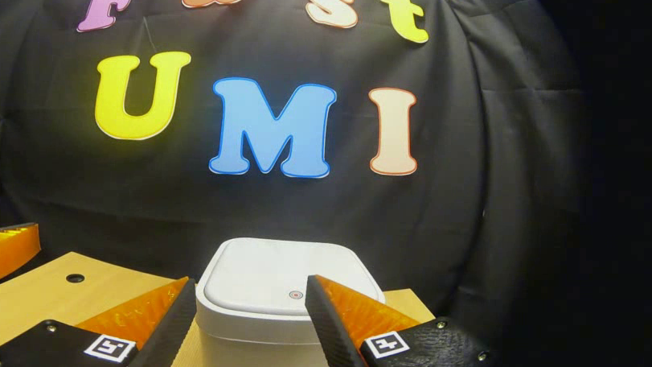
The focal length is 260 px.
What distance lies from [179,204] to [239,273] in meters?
0.46

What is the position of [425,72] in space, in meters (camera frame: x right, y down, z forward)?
(0.373, -0.415, 0.776)

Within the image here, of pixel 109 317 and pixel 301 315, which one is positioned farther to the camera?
pixel 301 315

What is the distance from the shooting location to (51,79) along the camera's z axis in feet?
1.18

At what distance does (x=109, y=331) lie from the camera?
0.06 metres

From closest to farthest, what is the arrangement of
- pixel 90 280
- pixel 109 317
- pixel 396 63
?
pixel 109 317 → pixel 90 280 → pixel 396 63

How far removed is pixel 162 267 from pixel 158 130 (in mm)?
451

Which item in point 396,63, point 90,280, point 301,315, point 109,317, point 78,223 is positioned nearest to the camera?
point 109,317

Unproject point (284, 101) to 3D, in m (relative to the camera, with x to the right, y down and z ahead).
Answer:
(-0.101, -0.247, 0.652)

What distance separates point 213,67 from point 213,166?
0.32 m

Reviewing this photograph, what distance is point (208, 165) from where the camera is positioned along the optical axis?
613mm

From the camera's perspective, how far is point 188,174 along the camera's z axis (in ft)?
1.97

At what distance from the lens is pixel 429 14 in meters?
0.81

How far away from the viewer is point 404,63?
75.4 cm

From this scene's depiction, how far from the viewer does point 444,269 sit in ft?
2.76

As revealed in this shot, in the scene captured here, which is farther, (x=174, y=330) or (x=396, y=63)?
(x=396, y=63)

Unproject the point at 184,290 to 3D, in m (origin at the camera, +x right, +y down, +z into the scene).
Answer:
(-0.074, 0.071, 0.117)

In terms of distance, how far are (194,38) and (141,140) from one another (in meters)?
0.37

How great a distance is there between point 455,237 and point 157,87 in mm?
1095

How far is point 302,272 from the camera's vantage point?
0.29 m

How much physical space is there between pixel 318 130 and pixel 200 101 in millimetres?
330

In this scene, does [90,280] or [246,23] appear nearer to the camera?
[90,280]

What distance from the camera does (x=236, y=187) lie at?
637mm
